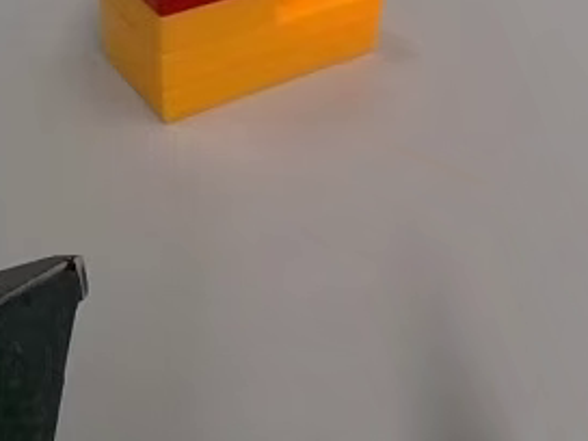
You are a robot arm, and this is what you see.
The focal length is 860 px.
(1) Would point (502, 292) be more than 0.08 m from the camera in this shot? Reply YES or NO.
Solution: YES
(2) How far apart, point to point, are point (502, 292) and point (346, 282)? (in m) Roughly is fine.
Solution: Around 0.03 m
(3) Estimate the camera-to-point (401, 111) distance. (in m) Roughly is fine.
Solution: Around 0.21 m
